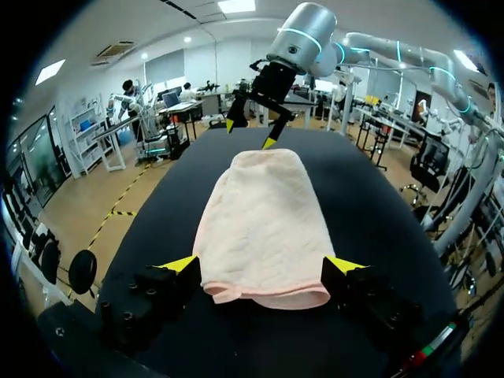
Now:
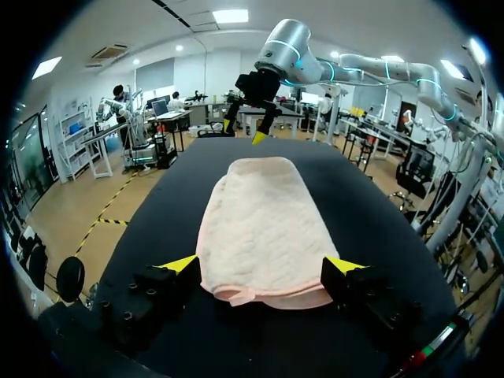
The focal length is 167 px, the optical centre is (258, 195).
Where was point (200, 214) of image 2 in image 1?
[201, 209]
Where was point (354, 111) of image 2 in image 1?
[369, 99]
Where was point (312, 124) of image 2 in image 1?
[326, 112]
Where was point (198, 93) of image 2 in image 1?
[209, 83]
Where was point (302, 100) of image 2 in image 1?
[316, 87]
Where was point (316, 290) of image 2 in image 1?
[308, 292]
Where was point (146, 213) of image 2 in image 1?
[152, 208]
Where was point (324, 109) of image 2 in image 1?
[338, 96]
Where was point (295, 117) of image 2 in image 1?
[309, 105]
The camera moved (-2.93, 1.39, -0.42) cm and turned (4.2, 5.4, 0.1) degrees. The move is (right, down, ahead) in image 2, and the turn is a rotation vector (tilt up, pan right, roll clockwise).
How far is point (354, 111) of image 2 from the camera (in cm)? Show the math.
Same point in image 1: (369, 99)
Lens distortion: too large to triangulate
Depth ≈ 365.8 cm
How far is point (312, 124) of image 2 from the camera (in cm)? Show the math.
Same point in image 1: (326, 112)
Lens distortion: too large to triangulate
Depth ≈ 379.9 cm
